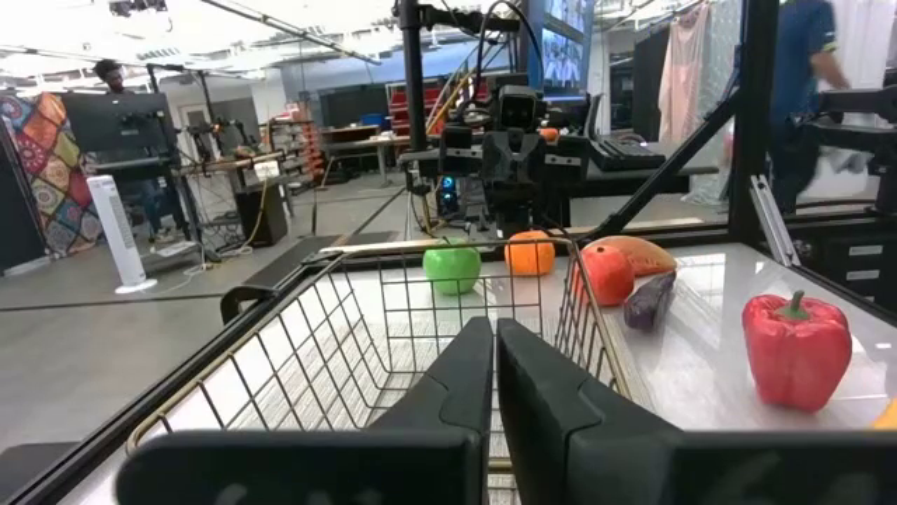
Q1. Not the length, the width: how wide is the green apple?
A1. 2.7 in

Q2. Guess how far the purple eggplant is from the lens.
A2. 18.6 in

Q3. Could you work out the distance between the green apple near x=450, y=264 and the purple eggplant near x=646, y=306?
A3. 9.0 in

